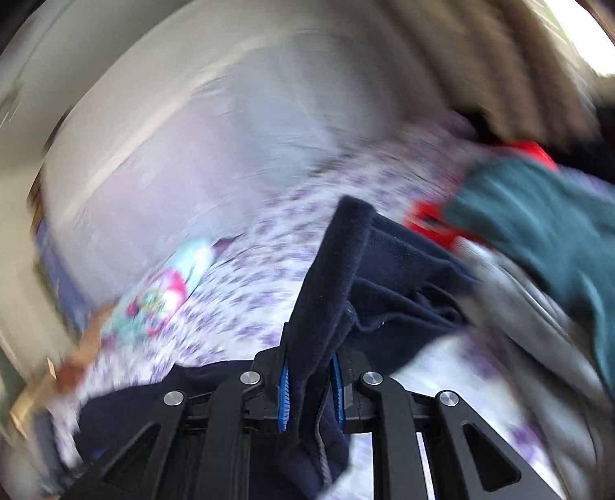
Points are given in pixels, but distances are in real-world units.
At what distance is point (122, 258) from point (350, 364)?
49.62 inches

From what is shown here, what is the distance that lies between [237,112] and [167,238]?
0.584 metres

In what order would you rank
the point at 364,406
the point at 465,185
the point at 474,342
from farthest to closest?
the point at 465,185 > the point at 474,342 > the point at 364,406

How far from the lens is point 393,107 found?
70.9cm

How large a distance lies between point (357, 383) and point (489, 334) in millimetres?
175

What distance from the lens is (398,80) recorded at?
0.672 m

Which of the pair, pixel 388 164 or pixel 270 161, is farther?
pixel 270 161

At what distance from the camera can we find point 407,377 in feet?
0.609

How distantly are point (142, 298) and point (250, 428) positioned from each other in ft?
2.356

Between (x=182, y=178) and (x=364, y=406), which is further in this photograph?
(x=182, y=178)

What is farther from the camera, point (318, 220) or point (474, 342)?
point (318, 220)

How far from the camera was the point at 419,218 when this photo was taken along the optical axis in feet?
1.293

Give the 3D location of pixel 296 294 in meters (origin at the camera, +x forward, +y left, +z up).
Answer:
(0.439, 0.020, -0.079)

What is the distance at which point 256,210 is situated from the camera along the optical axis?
88.2 centimetres

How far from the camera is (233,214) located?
0.914m

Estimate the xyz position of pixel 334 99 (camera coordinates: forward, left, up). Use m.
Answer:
(0.700, -0.083, 0.484)

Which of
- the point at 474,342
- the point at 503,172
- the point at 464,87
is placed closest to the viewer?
the point at 474,342

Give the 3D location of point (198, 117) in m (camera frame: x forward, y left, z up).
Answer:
(0.778, 0.401, 0.498)

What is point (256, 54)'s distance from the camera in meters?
0.670

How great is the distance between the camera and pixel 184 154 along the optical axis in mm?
829

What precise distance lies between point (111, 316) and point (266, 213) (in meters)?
0.715

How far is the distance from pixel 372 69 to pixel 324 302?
87.3 cm

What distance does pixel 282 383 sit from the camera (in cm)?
7.5
